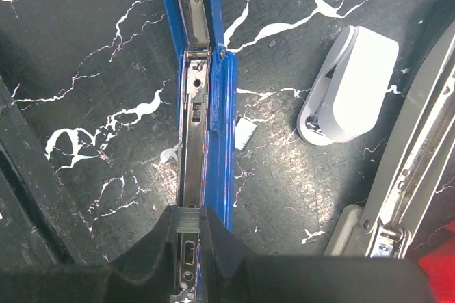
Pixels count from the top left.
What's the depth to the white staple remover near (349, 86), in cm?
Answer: approximately 14.0 centimetres
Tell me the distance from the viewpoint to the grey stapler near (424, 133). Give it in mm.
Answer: approximately 159 millimetres
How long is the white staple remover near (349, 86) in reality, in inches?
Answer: approximately 2.5 inches
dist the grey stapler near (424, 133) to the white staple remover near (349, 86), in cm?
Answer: approximately 5.8 centimetres
